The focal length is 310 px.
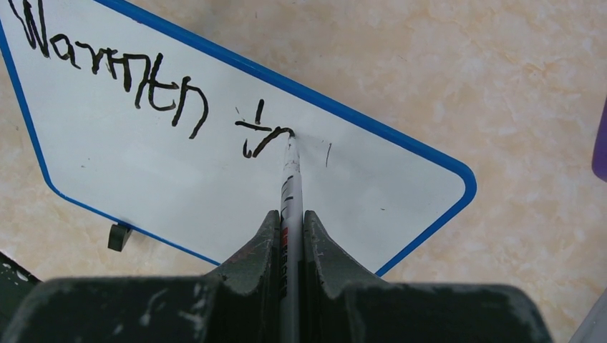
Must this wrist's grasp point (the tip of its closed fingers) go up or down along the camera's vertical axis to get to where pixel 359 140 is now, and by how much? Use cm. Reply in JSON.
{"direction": "up", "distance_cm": 4.0}

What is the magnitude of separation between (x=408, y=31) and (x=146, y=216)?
343mm

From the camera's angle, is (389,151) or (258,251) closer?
(258,251)

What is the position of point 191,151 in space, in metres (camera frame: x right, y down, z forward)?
(-0.079, -0.015, 0.217)

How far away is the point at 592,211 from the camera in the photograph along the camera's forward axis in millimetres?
372

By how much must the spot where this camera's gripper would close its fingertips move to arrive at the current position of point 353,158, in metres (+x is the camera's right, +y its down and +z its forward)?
(0.035, -0.030, 0.040)

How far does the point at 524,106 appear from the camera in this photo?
1.204 feet

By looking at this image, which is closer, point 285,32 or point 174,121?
point 174,121

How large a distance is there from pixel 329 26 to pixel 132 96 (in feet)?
0.772

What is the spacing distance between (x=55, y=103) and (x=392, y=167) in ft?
0.770

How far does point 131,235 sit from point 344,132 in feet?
0.863

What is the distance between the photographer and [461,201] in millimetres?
192

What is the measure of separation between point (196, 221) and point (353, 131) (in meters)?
0.166

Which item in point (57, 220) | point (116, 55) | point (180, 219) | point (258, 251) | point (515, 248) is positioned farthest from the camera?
point (515, 248)

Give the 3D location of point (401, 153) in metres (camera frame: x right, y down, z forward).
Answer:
(0.057, -0.012, 0.180)

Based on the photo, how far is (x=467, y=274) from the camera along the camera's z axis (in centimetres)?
35.8

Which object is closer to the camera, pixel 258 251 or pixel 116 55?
pixel 258 251

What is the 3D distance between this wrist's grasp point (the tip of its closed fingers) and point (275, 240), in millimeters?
50

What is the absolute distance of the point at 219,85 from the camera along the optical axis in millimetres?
178

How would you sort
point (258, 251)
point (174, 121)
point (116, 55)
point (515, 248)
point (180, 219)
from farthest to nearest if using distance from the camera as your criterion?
1. point (515, 248)
2. point (180, 219)
3. point (174, 121)
4. point (116, 55)
5. point (258, 251)

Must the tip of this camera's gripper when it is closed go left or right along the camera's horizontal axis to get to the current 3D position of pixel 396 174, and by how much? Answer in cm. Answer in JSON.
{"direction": "right", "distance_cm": 6.1}

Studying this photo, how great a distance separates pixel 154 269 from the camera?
0.322 metres

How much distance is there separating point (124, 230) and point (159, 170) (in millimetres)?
94

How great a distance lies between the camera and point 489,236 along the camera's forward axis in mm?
362

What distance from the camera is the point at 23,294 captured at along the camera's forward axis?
309 millimetres

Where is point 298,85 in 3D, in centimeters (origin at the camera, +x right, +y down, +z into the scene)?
(-0.3, -4.8, 16.9)

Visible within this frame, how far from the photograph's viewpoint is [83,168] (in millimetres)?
255
